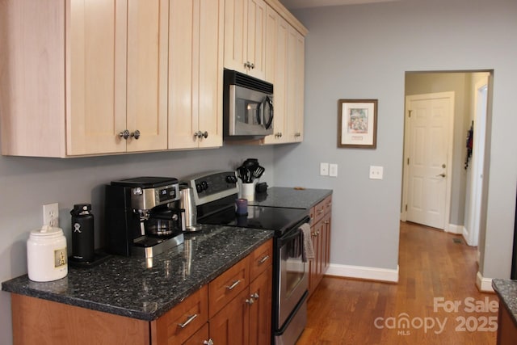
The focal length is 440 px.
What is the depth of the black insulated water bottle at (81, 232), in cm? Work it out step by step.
Endpoints: (81, 203), (83, 261)
Physical size ≈ 23.4 cm
Size in the image = sqrt((83 - 81)^2 + (261 - 203)^2) = 58 px
Distance from the camera = focal length * physical size / size in the image = 440 * 23.4 / 58 = 177.5 cm
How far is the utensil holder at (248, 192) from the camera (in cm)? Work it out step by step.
Endpoints: (249, 183), (249, 202)
Physical size ≈ 15.7 cm
Size in the image = 202 - 183 = 19 px
Distance from the camera = focal length * physical size / size in the image = 440 * 15.7 / 19 = 363.6 cm
